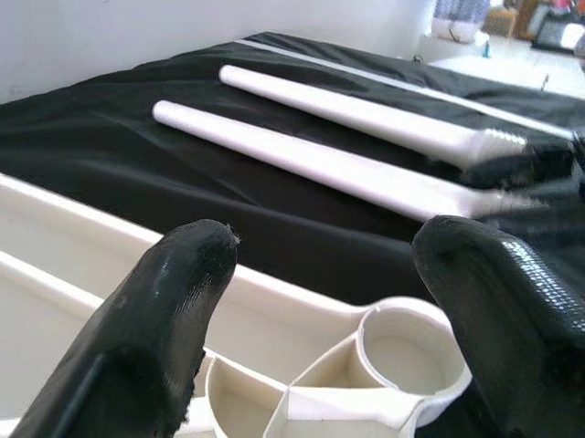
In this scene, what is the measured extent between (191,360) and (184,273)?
0.019m

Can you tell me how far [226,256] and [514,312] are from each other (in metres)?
0.062

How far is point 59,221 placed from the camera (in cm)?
26.5

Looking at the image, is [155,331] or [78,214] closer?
[155,331]

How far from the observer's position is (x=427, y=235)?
94mm

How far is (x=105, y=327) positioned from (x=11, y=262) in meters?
0.245

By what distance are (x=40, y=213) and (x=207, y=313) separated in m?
0.254

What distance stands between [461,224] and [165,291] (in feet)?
0.213

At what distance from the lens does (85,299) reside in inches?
8.53

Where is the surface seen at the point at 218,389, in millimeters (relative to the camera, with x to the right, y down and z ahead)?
(-37, 81, 173)

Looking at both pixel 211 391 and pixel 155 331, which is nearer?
pixel 155 331

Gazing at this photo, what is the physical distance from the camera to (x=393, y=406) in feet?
0.525

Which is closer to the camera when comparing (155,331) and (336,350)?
(155,331)

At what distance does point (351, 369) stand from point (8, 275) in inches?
8.70

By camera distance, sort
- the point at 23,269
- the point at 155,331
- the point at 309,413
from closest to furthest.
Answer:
the point at 155,331 → the point at 309,413 → the point at 23,269

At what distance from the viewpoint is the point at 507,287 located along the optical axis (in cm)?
6.5

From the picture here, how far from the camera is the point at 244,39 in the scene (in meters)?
0.840

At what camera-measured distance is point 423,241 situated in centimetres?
9.6

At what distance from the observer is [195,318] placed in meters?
0.073

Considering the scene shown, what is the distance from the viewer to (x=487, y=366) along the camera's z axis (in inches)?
2.84

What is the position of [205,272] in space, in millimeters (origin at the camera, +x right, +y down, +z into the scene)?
(-19, 11, 77)

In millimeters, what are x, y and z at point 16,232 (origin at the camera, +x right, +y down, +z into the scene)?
(-201, 10, 263)

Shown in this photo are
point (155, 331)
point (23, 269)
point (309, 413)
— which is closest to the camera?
point (155, 331)
